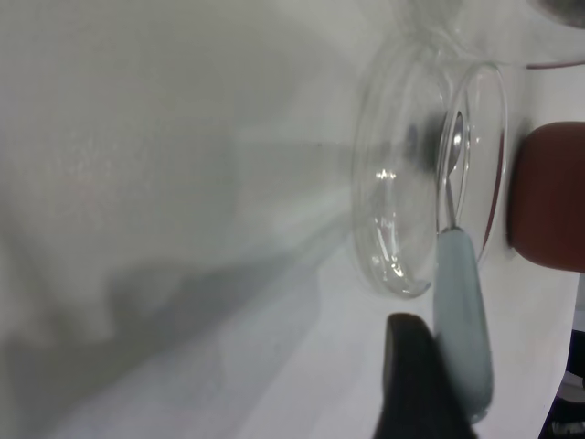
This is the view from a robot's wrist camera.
Please tell me the depth of the spoon handle at (462,338) as seen from the camera. 10.4 cm
The surface at (527,113) to the spoon handle at (462,338), how far? 29.5 cm
the surface at (563,288) further from lens than the surface at (547,61)
Yes or no? Yes
What is the depth value of the surface at (401,220)? 20.8 cm
distance from camera to the surface at (527,113)? 35.9 cm
Determine whether the surface at (568,310) or the surface at (58,229) is closer to the camera. The surface at (58,229)
Please determine how far apart the surface at (58,229) and the surface at (65,51) are. 2.8 cm
Is the surface at (65,51) out past 20 cm from the camera? Yes or no? No
